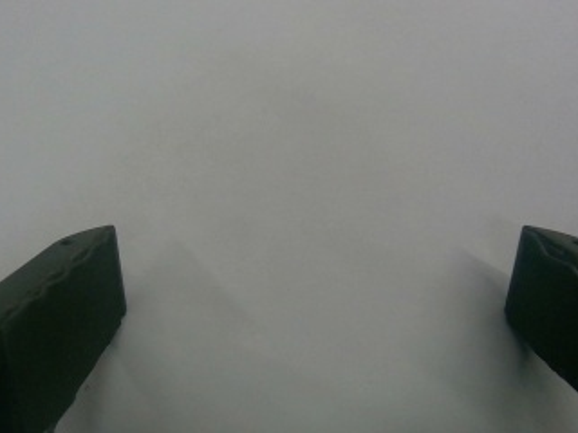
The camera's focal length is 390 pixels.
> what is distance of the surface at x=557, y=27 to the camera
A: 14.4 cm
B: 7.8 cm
A
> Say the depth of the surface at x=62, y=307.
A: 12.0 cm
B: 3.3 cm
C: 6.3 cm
C
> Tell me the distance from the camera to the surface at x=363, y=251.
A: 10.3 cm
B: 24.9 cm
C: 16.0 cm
A
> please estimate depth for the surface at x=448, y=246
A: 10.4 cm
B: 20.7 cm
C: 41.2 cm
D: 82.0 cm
A
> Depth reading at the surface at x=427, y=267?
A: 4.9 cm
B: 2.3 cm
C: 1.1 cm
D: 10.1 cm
D
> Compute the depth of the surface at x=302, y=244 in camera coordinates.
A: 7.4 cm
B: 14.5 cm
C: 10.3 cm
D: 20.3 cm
C
